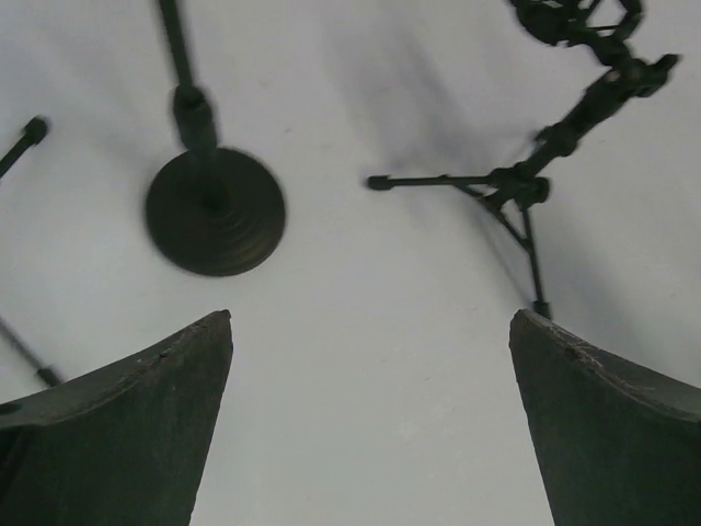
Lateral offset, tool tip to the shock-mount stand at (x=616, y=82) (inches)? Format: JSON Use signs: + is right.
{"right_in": 6}
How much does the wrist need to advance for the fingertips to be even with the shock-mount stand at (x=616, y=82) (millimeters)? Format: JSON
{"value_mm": 172}
